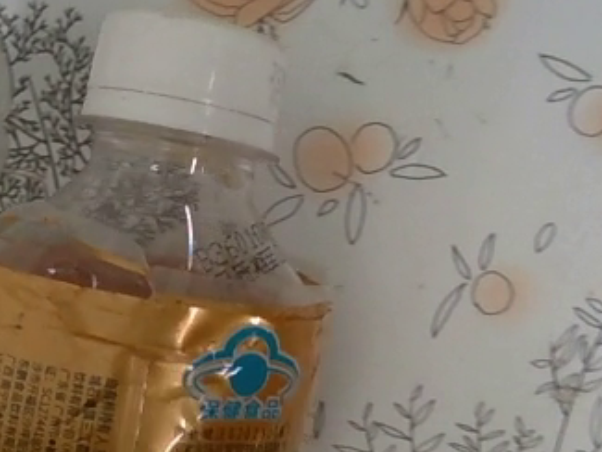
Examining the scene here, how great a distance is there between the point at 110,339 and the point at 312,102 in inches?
2.80

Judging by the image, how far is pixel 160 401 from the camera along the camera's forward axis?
0.293 feet

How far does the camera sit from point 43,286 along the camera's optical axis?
0.089 meters

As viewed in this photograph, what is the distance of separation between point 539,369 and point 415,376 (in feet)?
0.079

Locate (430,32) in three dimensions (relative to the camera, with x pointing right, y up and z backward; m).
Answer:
(0.024, 0.037, -0.143)

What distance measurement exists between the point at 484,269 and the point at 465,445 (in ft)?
0.117

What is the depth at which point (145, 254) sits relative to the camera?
9.7 centimetres

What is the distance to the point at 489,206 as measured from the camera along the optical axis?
0.477 ft

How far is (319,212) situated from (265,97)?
0.147 ft

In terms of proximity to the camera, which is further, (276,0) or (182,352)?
(276,0)

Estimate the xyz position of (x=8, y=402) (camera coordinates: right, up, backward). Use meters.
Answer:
(-0.037, -0.022, -0.088)

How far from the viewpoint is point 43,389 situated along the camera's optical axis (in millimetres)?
88

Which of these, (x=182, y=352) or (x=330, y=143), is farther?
(x=330, y=143)

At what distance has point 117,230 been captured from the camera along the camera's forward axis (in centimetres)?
9.9

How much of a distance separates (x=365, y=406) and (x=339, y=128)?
56 mm

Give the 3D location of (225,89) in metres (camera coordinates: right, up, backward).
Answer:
(-0.011, 0.019, -0.102)

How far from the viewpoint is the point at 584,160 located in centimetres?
14.5

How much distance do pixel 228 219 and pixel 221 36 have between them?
2.6cm

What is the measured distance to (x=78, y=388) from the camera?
0.289 ft

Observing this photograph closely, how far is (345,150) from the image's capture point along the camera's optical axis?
0.144m
